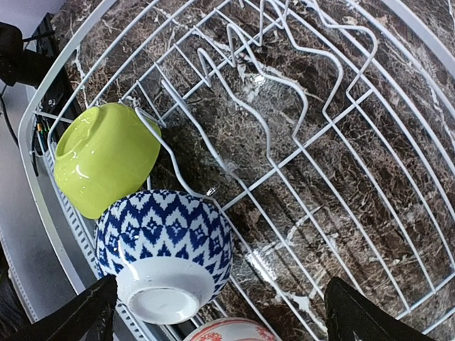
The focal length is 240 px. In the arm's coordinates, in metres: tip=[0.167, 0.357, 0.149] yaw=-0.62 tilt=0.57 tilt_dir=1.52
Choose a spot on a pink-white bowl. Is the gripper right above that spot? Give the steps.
Pink-white bowl: at (229, 328)
Going straight down, the gripper lands at: (270, 228)
Error right in the picture: about -0.024 m
Error up in the picture: about -0.082 m
Picture right, in the arm's axes = (cos(yaw), sin(yaw)) = (cos(-0.62), sin(-0.62)) = (0.814, -0.581)
Picture up, in the arm's axes = (-sin(yaw), cos(yaw)) = (0.581, 0.814)
Move = error right * picture right + error up * picture up = -0.024 * (0.814, -0.581) + (-0.082) * (0.581, 0.814) = (-0.067, -0.053) m
Goal = tip + move = (0.167, 0.357) + (-0.067, -0.053) = (0.100, 0.304) m
Length of the move = sqrt((-0.067)^2 + (-0.053)^2) = 0.085 m
Lined up (within 0.02 m)? 0.085 >= 0.02, so no
